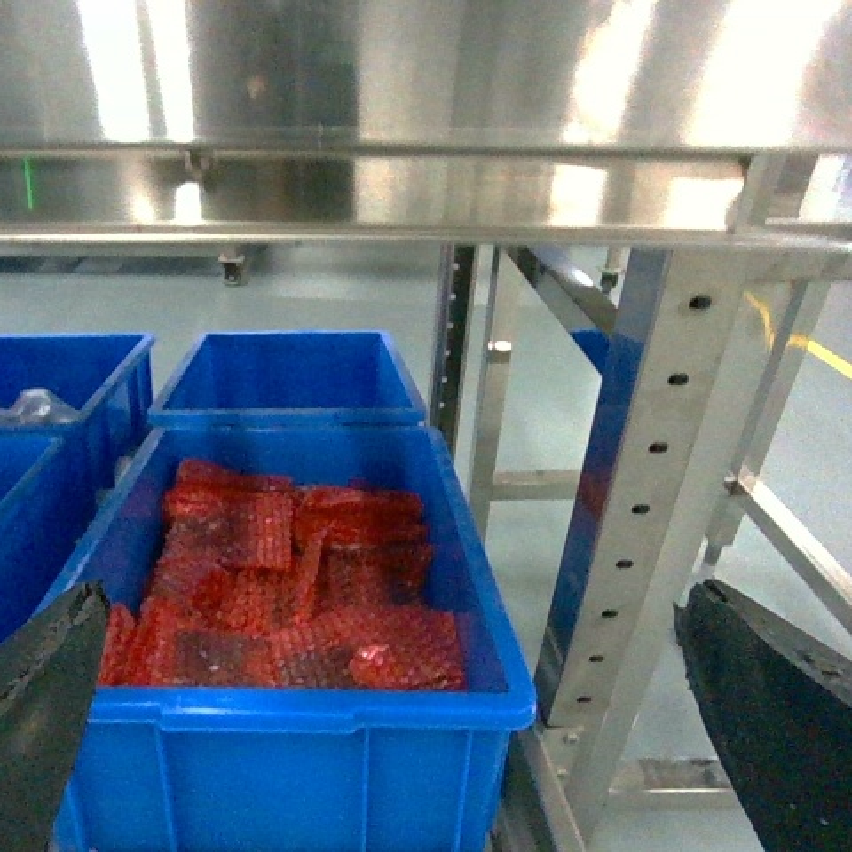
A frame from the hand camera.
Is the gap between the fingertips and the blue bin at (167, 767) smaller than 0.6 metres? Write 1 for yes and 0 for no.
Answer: 1
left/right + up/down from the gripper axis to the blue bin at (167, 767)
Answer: 0.118 metres left, 0.352 metres down
